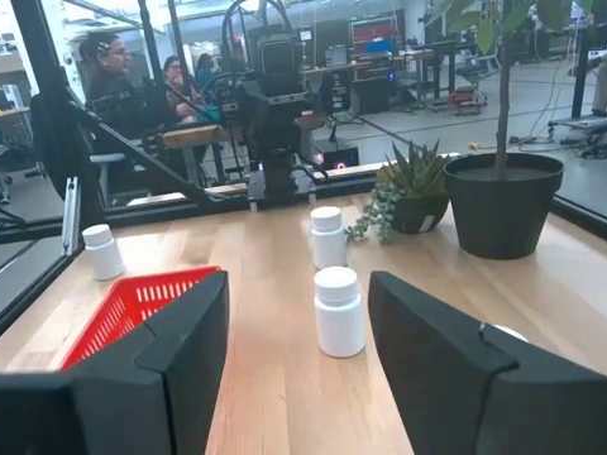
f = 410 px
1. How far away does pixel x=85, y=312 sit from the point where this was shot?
The estimated depth of pixel x=85, y=312 from the camera is 47.6 centimetres.
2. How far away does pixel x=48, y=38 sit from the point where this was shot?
The estimated depth of pixel x=48, y=38 from the camera is 63.0 centimetres.
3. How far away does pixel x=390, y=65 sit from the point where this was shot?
The estimated depth of pixel x=390, y=65 from the camera is 421.7 centimetres.
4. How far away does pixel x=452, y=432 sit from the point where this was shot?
The estimated depth of pixel x=452, y=432 from the camera is 7.2 centimetres.
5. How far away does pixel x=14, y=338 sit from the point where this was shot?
The estimated depth of pixel x=14, y=338 from the camera is 43.9 centimetres.
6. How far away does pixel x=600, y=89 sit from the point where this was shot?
The estimated depth of pixel x=600, y=89 from the camera is 375.6 centimetres.
